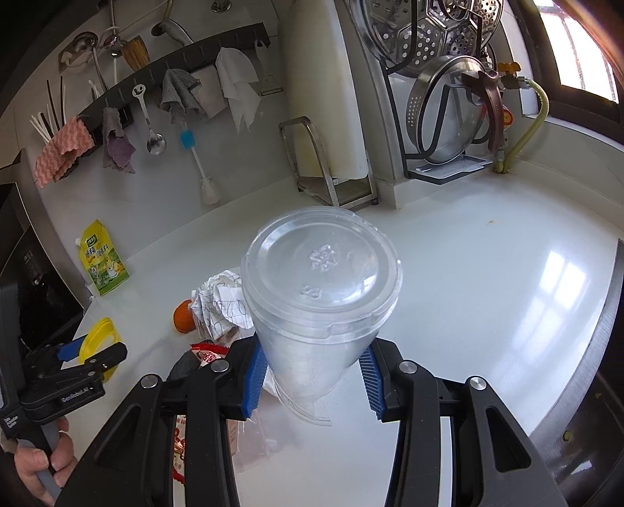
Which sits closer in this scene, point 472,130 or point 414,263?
point 414,263

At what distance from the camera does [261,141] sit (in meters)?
0.473

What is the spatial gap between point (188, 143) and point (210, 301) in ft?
1.325

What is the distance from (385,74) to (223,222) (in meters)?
0.451

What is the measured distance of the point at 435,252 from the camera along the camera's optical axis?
0.250 meters

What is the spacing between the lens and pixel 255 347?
3.58 inches

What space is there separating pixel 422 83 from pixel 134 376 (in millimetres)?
505

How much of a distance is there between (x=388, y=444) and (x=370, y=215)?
314 mm

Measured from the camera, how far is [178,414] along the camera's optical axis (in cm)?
6.1

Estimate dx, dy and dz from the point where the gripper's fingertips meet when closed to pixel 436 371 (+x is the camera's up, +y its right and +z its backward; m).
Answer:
(-0.041, 0.089, -0.018)

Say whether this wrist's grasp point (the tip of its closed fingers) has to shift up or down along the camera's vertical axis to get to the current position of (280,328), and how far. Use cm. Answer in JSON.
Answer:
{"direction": "up", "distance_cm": 1.9}

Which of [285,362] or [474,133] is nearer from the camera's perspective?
[285,362]

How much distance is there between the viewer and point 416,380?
0.068m

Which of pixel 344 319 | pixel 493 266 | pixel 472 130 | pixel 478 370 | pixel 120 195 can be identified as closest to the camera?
pixel 344 319

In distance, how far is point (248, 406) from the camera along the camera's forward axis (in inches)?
2.55

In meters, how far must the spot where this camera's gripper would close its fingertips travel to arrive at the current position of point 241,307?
0.094

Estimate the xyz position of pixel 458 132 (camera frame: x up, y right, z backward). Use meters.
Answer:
(0.227, 0.247, -0.307)

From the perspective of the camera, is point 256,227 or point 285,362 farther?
point 256,227

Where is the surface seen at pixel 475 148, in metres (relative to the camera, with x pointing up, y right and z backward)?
(0.217, 0.300, -0.328)

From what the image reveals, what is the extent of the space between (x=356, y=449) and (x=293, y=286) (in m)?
0.129

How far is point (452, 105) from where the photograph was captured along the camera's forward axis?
10.90 inches

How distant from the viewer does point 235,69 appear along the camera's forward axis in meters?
0.315

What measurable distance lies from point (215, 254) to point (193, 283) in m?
0.077

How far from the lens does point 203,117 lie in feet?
1.279

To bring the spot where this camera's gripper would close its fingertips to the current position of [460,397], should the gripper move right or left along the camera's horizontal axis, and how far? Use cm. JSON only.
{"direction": "right", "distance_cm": 5.0}

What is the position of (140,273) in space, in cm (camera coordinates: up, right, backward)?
(-1.9, -41.8, -47.1)

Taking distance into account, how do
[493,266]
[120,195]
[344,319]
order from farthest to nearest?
[120,195] > [493,266] > [344,319]
